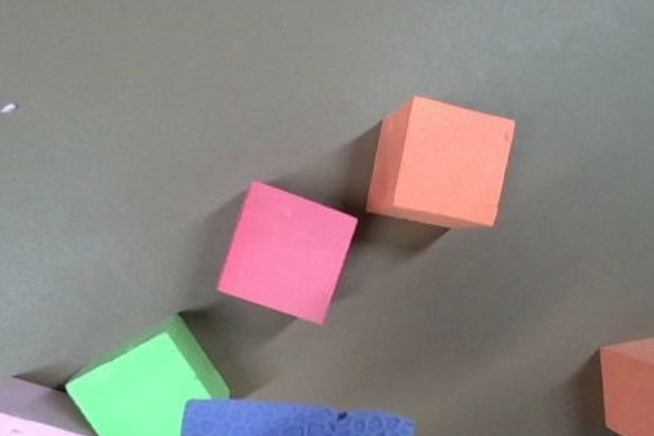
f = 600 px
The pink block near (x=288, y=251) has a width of 2.3 in.
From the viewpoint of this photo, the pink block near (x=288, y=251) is 12.5 in away.
